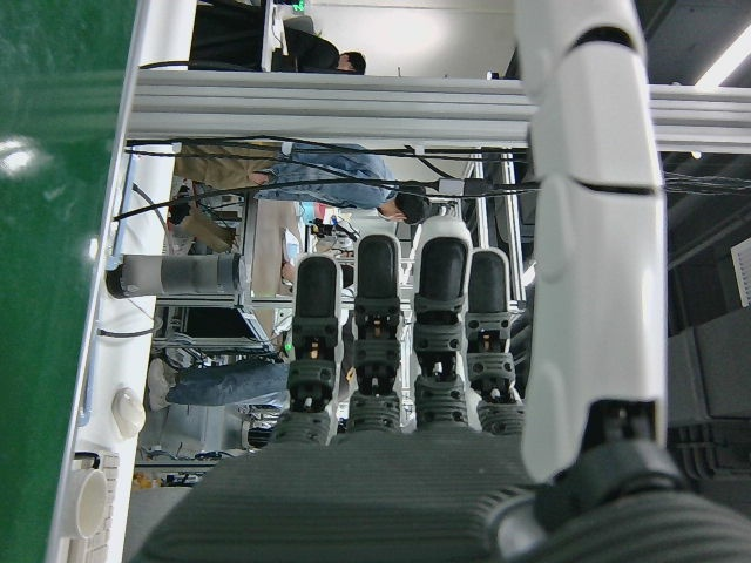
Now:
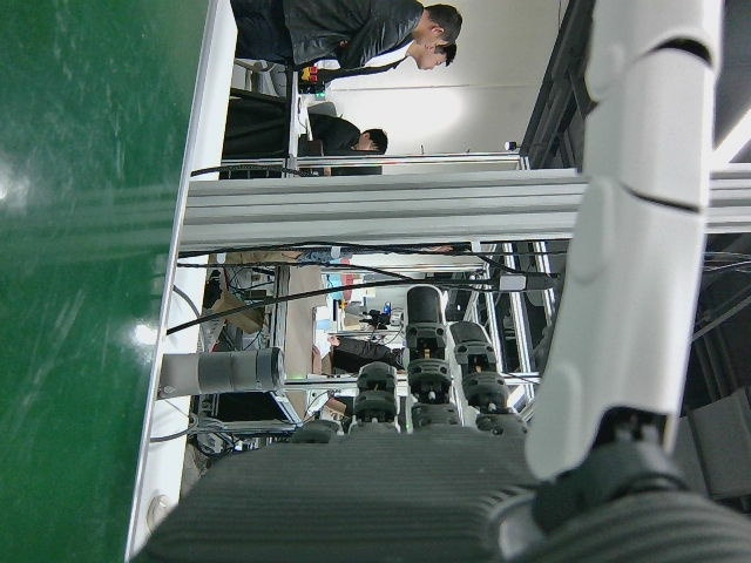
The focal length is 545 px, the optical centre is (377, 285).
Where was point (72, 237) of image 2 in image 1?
[23, 82]
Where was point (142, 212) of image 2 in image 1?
[91, 77]
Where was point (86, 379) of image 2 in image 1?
[39, 212]
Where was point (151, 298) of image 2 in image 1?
[101, 160]
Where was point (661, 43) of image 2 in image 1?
moved
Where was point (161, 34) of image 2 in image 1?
out of view
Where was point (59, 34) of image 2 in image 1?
out of view
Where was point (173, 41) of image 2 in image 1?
out of view
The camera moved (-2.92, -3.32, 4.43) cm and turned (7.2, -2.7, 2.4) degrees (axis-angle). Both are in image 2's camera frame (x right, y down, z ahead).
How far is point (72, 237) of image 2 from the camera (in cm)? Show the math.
In image 1: (23, 82)
Lens distortion: small
Without the rotation = (23, 82) rotated by (-7.2, 2.7, -2.4) degrees = (64, 175)
Disparity in y = 175 − 237 = -62 px
Pixels from centre = 175 − 285 = -110 px
Depth = (focal length × move down − pixels from centre × move ahead) / disparity = (545 × (-3.32) − (-110) × 4.43) / (-62) = (-1809.4 − (-487.3)) / (-62) = -1322.1 / (-62) = 21.3 cm
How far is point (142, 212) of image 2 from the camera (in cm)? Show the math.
In image 1: (91, 77)
Lens distortion: small
Without the rotation = (91, 77) rotated by (-7.2, 2.7, -2.4) degrees = (126, 167)
Disparity in y = 167 − 212 = -45 px
Pixels from centre = 167 − 285 = -118 px
Depth = (focal length × move down − pixels from centre × move ahead) / disparity = (545 × (-3.32) − (-118) × 4.43) / (-45) = (-1809.4 − (-522.74)) / (-45) = -1286.66 / (-45) = 28.6 cm
